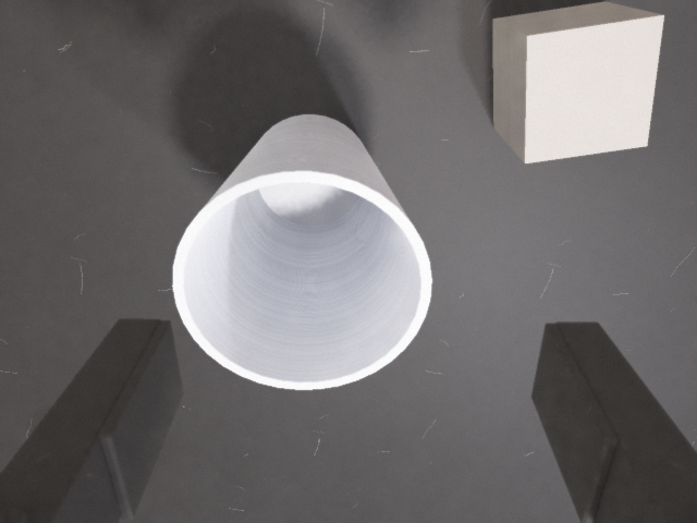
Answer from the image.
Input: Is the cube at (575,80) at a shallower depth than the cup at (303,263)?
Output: Yes
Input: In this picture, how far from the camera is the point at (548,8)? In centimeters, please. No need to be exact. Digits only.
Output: 22
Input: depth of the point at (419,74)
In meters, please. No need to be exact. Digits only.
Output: 0.24
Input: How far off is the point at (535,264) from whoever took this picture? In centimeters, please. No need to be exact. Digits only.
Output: 28
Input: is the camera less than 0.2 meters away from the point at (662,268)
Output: No
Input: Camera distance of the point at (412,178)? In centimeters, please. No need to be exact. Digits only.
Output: 26
